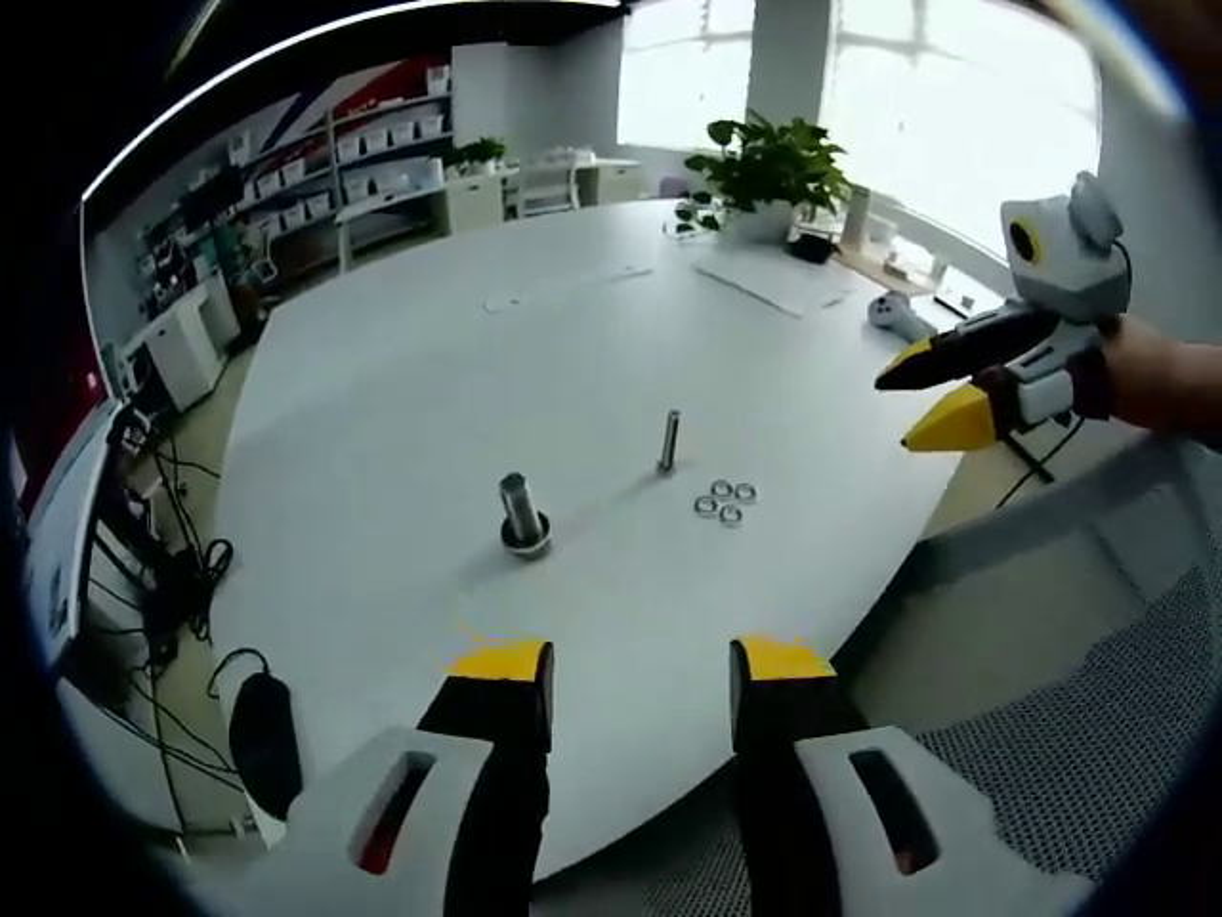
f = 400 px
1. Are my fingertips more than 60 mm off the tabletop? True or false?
True.
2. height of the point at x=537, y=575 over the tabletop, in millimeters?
0 mm.
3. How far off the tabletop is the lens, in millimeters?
253 mm.
